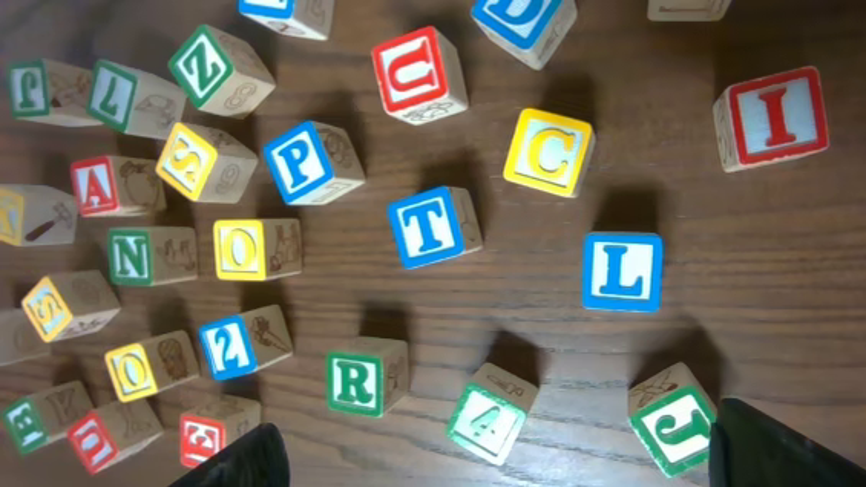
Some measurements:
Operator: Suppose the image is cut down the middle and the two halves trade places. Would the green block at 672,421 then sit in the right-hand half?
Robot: no
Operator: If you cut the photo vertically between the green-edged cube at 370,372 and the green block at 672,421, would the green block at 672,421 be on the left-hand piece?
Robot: no
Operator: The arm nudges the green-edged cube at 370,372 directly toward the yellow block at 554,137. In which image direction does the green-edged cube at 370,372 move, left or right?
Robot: right
